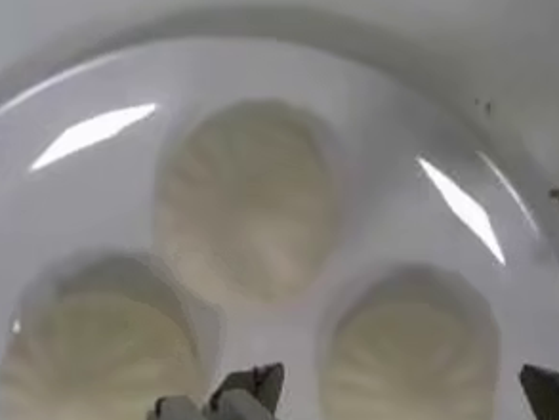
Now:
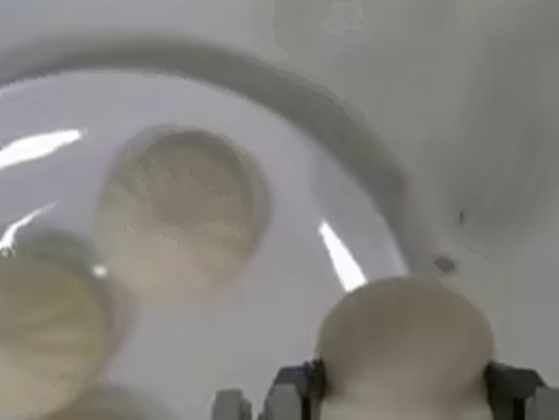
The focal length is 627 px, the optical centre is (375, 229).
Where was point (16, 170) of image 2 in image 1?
[48, 186]
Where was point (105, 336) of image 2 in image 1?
[196, 364]
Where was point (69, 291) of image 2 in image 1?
[141, 317]
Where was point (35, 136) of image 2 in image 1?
[61, 139]
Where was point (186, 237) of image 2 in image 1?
[262, 222]
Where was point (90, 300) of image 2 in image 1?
[166, 322]
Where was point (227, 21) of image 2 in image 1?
out of view
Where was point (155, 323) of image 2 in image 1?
[250, 335]
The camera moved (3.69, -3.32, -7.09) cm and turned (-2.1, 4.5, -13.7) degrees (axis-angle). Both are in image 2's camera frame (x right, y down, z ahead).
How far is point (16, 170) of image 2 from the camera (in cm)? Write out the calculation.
In image 1: (48, 186)
Lens distortion: small
Corrected for the turn = (48, 186) rotated by (2.1, -4.5, 13.7) degrees = (5, 74)
Shift in y = 74 - 170 = -96 px
Pixels from centre = 74 - 229 = -155 px
Depth = (focal length · move down - pixels from centre · move ahead) / shift = (627 · (-3.32) - (-155) · (-7.09)) / (-96) = (-2081.64 - 1098.95) / (-96) = -3180.59 / (-96) = 33.1 cm
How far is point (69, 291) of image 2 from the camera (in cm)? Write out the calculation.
In image 1: (141, 317)
Lens distortion: small
Corrected for the turn = (141, 317) rotated by (2.1, -4.5, 13.7) degrees = (72, 231)
Shift in y = 231 - 291 = -60 px
Pixels from centre = 231 - 229 = 2 px
Depth = (focal length · move down - pixels from centre · move ahead) / shift = (627 · (-3.32) - 2 · (-7.09)) / (-60) = (-2081.64 - (-14.18)) / (-60) = -2067.46 / (-60) = 34.5 cm
